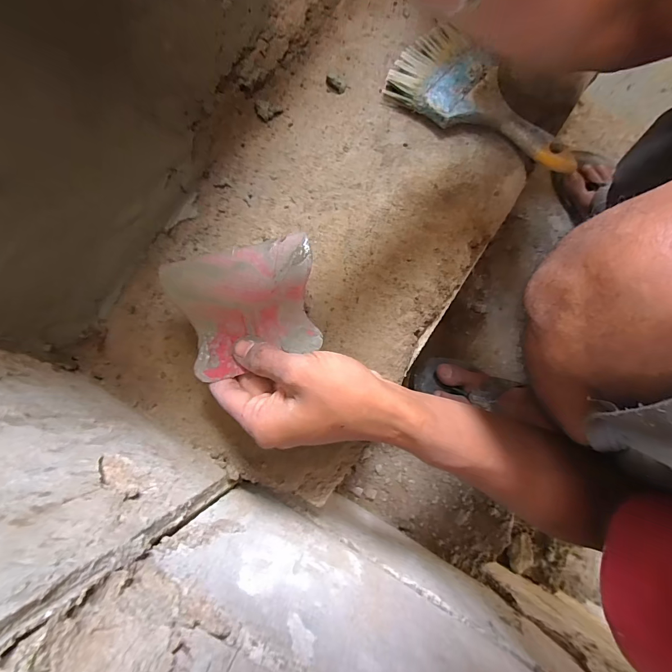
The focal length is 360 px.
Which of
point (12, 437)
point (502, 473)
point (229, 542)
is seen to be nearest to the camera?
point (12, 437)

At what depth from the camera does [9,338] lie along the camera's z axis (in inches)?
11.10

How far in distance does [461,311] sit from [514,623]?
1.369 feet

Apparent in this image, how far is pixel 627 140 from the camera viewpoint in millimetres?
653

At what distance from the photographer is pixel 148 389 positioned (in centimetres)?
33.7

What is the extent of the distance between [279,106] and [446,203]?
8.17 inches

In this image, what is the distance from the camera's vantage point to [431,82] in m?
0.372

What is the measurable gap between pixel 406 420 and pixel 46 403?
238mm

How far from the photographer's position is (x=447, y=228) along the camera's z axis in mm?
366

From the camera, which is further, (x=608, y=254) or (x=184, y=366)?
(x=184, y=366)

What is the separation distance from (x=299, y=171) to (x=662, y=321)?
13.00 inches

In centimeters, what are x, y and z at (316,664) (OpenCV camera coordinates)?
(-0.9, 16.5, 18.8)

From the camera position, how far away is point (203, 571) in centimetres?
20.5

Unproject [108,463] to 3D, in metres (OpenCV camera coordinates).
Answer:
(-0.138, 0.077, 0.229)

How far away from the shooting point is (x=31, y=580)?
0.426ft

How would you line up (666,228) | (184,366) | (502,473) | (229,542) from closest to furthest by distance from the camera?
(666,228) < (229,542) < (502,473) < (184,366)

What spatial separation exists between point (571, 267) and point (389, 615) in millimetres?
283

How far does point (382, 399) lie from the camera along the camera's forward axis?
251mm

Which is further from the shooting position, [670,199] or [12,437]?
[12,437]

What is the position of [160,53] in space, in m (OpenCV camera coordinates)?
(-0.129, -0.210, 0.270)

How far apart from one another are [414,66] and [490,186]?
152mm

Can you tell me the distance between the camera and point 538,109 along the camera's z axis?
40.4 centimetres

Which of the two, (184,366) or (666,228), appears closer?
(666,228)
